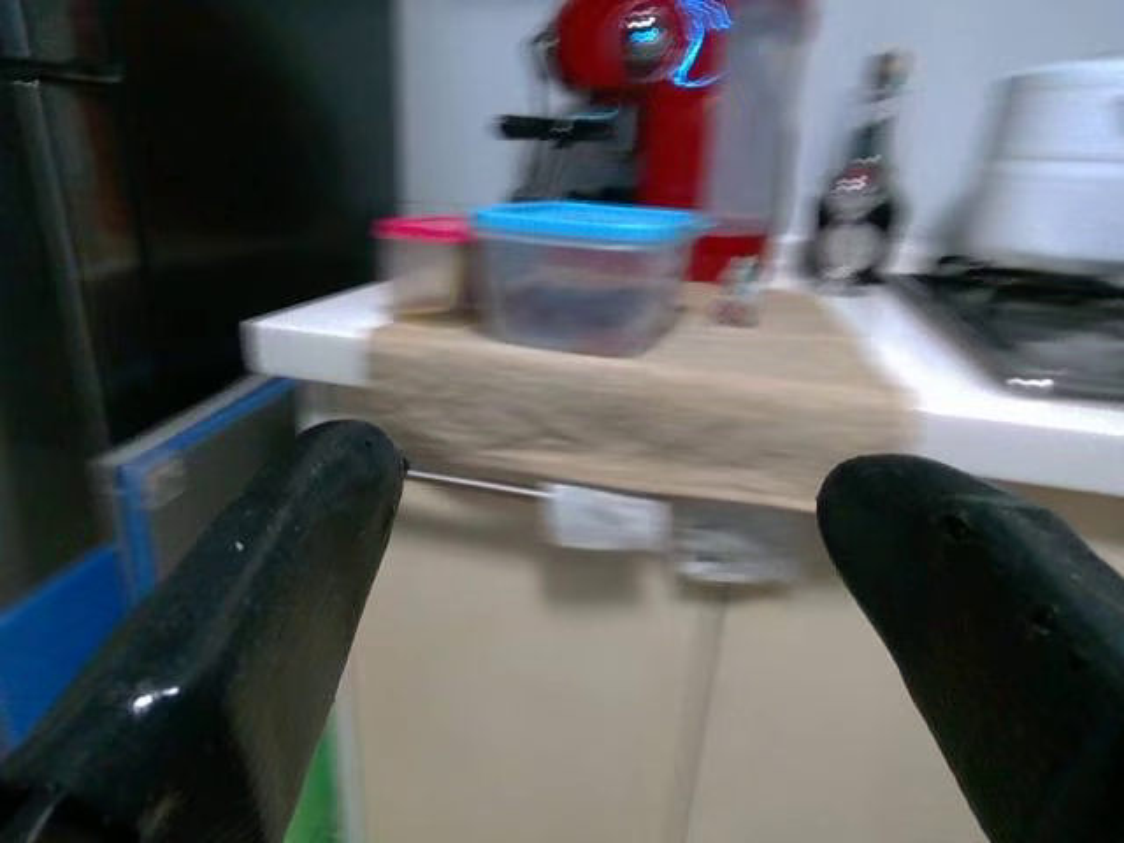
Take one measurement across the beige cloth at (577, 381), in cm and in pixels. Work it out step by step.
Actual span ~ 32.1 cm
Edge pixels: (371, 364), (907, 410)
Apparent span = sqrt((907 - 371)**2 + (410 - 364)**2) = 538 px
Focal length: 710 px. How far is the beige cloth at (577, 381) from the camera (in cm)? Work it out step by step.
Depth = focal length * actual span / apparent span = 710 * 32.1 / 538 = 42.4 cm
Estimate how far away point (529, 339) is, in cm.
44.5
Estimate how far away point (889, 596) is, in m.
0.086
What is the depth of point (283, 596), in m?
0.064
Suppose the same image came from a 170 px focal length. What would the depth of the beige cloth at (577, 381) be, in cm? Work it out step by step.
Depth = focal length * actual span / apparent span = 170 * 32.1 / 538 = 10.1 cm
